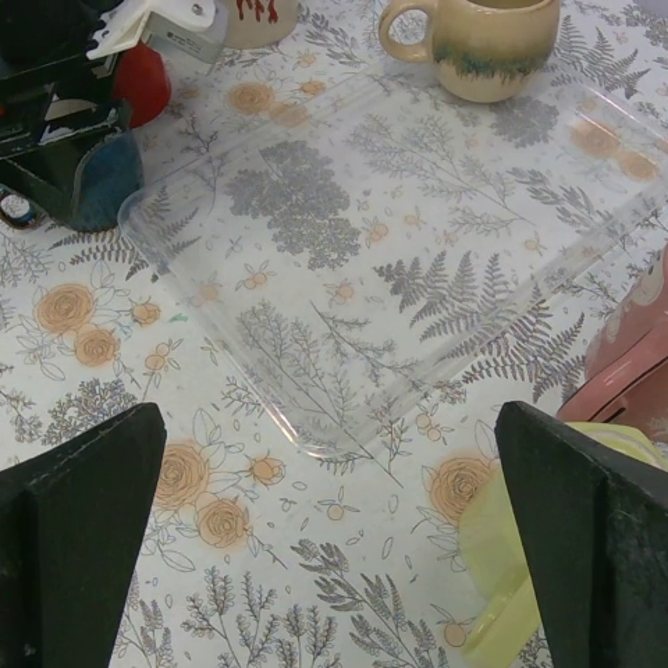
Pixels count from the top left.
[request] If a hand at the photo's centre reaches for the tan mug, does it go left or right?
[A] right
[B] left
[reply] A
[request] Of the gripper's left or right sides in the wrist camera view, which one has the tan mug?
[A] left
[B] right
[reply] B
